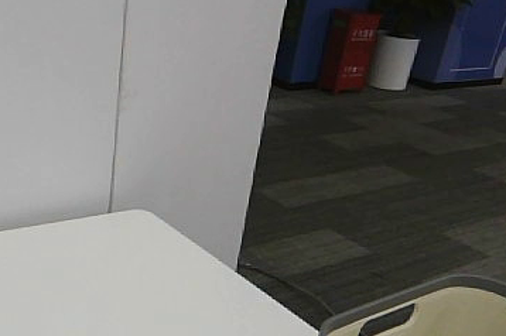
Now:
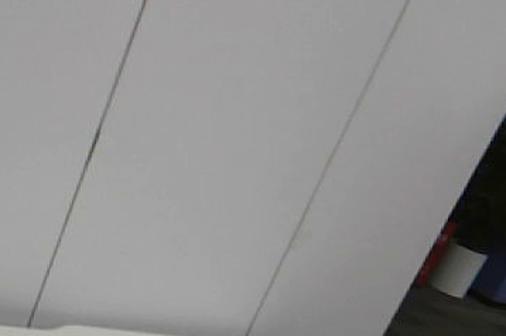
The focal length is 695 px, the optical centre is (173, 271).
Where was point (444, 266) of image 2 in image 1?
[379, 61]
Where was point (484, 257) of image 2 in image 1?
[416, 42]
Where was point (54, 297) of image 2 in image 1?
out of view
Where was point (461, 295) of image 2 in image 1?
[402, 87]
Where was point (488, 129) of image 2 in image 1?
out of view
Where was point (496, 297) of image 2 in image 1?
[437, 78]
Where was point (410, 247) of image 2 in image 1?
[250, 74]
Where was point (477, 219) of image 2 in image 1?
[401, 5]
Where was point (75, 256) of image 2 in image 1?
out of view
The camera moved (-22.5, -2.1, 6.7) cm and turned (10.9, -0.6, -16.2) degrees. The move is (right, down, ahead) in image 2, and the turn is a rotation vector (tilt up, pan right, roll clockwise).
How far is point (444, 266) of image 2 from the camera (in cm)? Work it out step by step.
In image 1: (379, 61)
Lens distortion: small
Without the rotation = (379, 61) rotated by (-10.9, 0.6, 16.2) degrees = (411, 261)
Parallax in x = 411 − 444 = -33 px
Pixels from centre = 411 − 173 = 238 px
Depth = (focal length × move right − pixels from centre × move ahead) / parallax = (695 × (-22.5) − 238 × 6.7) / (-33) = (-15637.5 − 1594.6) / (-33) = -17232.1 / (-33) = 522.2 cm
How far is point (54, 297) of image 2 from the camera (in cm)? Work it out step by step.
In image 1: out of view, so can't triangulate
Depth by eye ≈ 97.8 cm
